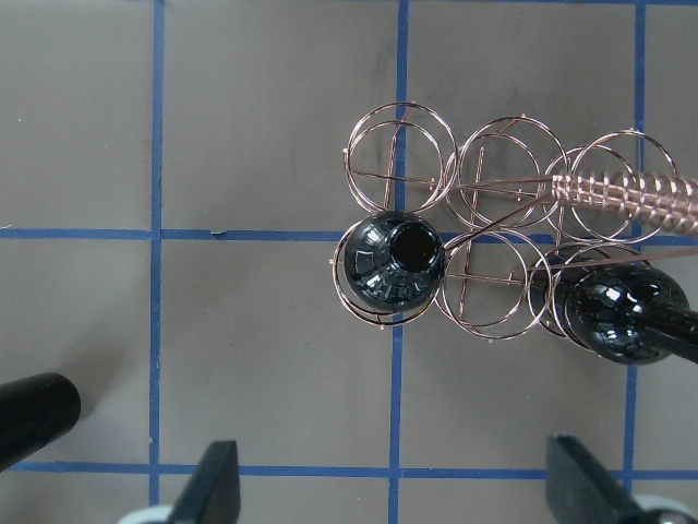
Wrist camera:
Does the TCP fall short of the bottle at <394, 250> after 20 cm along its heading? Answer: no
